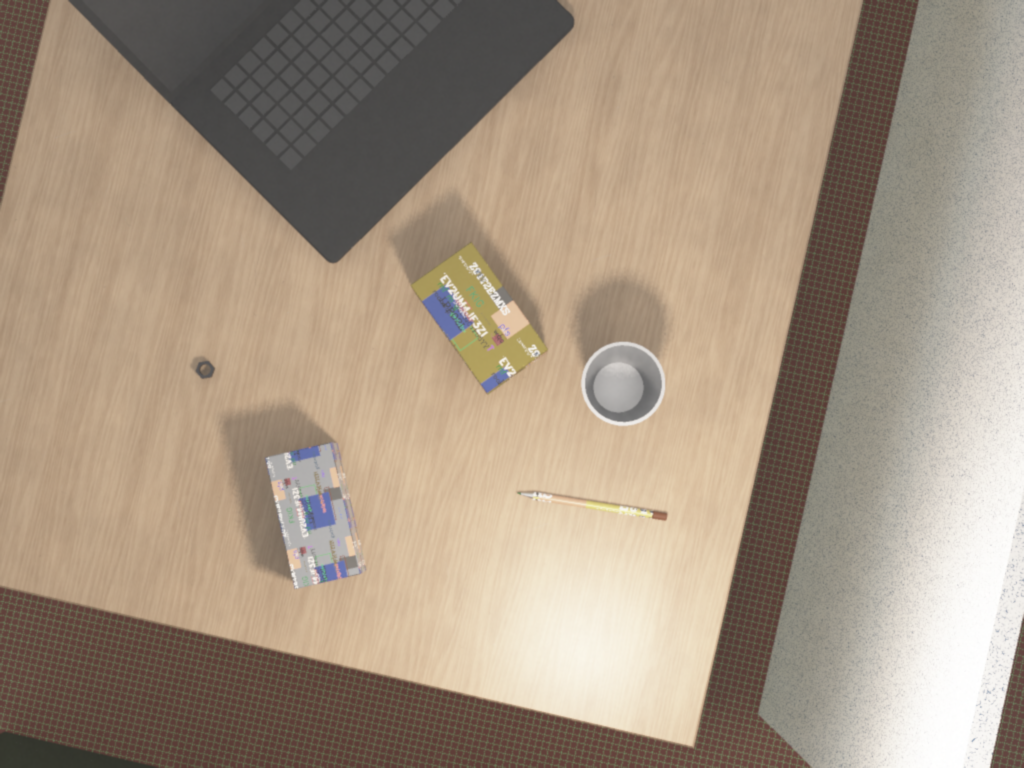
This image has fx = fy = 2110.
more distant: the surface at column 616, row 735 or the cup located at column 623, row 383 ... the surface at column 616, row 735
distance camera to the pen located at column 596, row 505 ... 2.0 m
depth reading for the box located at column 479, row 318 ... 2.0 m
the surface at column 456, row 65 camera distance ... 2.0 m
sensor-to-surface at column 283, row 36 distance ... 2.0 m
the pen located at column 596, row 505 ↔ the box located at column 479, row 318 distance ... 0.2 m
